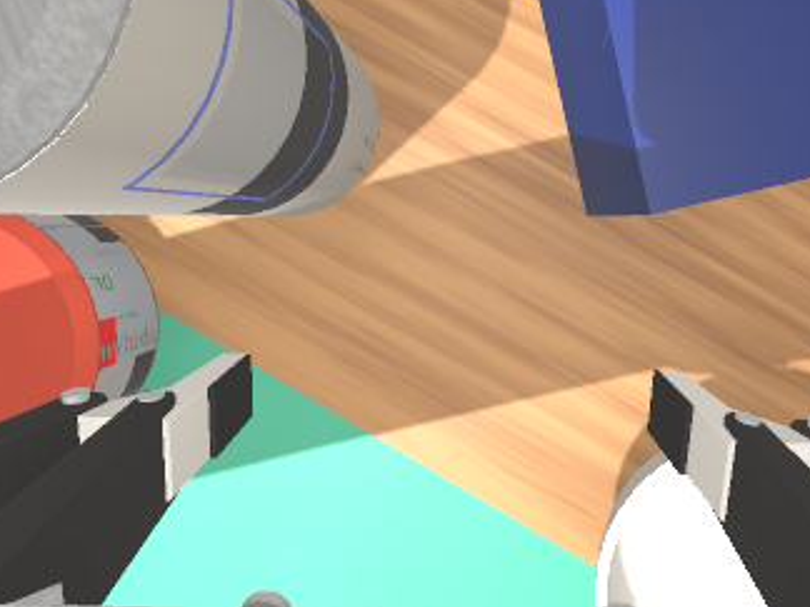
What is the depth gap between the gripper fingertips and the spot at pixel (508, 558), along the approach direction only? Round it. 4 centimeters
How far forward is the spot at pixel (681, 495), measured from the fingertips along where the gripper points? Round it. 3 centimeters
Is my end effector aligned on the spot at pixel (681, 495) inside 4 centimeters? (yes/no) no
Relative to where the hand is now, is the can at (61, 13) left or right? left
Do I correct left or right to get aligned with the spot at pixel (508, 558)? right
